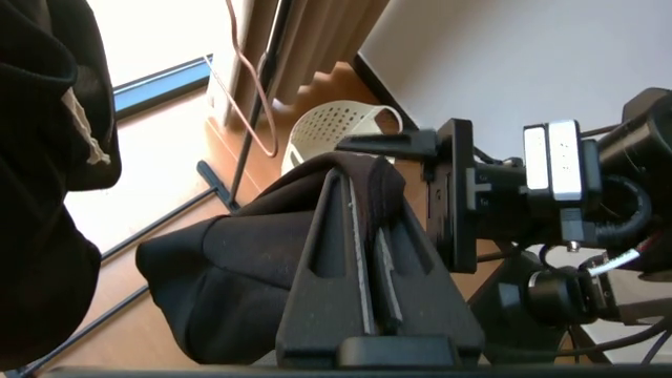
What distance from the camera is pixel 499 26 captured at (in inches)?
47.16

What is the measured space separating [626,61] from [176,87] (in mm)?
1542

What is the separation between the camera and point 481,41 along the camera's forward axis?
49.74 inches

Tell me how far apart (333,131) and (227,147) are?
0.435 metres

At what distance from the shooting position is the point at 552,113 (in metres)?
1.200

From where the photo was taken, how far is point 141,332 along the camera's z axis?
1.046 m

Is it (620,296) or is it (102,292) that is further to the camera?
(102,292)

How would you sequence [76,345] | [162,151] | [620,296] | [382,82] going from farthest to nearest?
[382,82] → [162,151] → [76,345] → [620,296]

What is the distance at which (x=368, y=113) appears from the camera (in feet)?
4.237

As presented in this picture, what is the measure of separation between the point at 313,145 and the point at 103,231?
30.61 inches

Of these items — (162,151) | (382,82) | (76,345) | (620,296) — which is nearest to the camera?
(620,296)

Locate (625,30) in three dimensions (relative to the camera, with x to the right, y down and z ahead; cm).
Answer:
(83.9, -45.4, 97.1)

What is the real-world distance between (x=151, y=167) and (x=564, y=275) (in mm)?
1278

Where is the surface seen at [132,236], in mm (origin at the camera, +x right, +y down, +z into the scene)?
(-665, 158, 1129)

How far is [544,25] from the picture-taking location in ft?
3.619

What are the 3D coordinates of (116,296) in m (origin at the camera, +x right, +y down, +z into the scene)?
(-0.676, 0.335, 1.057)

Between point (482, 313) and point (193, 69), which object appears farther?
point (193, 69)

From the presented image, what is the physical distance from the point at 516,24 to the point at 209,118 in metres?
1.198

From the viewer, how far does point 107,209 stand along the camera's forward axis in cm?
114.9

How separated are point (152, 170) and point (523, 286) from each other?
121.8cm

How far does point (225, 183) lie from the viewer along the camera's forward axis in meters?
1.315

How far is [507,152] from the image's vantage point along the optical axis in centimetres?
138.4
